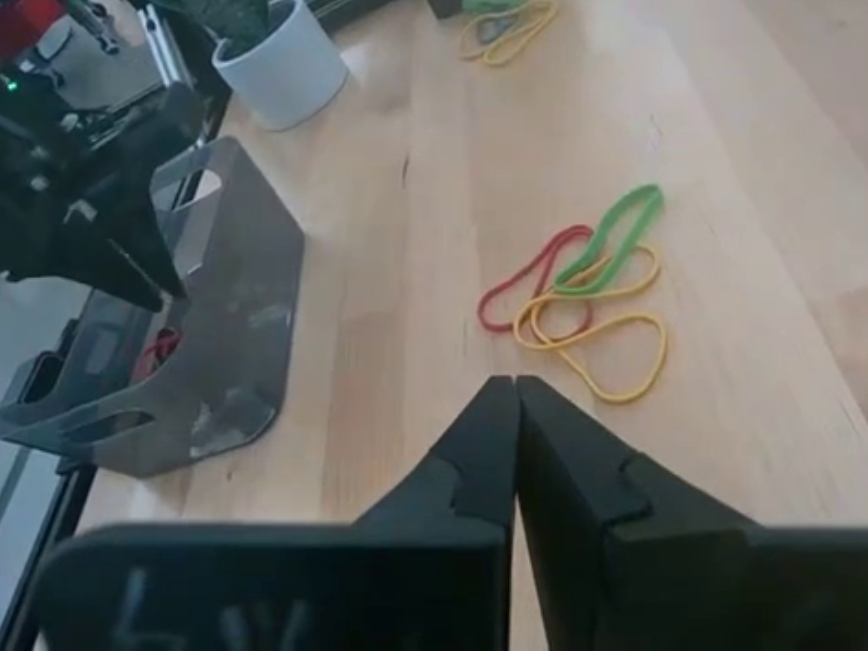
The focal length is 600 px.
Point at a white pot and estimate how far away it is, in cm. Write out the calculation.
Location: (287, 78)
Edge pixels: (241, 100), (324, 33)
Apparent span = sqrt((324 - 241)**2 + (100 - 33)**2) = 107 px
Real span ~ 9.4 cm
Distance from the camera = focal length * real span / apparent span = 600 * 9.4 / 107 = 52.7 cm
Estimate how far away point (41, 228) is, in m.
0.268
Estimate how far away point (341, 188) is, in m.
0.449
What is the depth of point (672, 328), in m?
0.259
